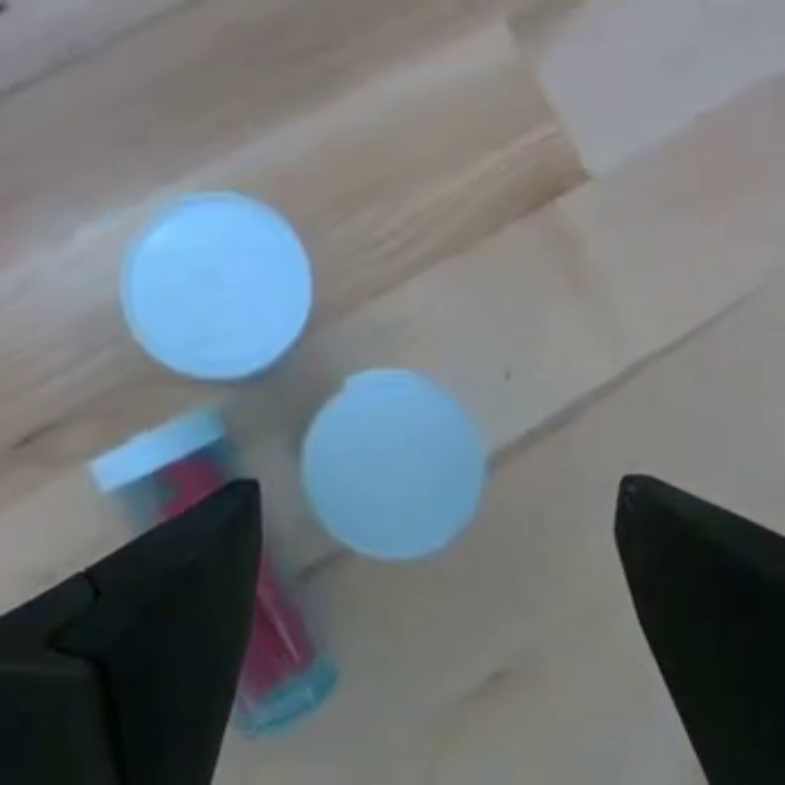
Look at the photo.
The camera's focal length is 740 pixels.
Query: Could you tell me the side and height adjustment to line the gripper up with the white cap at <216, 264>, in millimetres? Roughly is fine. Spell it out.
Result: Thirty-one millimetres to the left, thirty-six millimetres up.
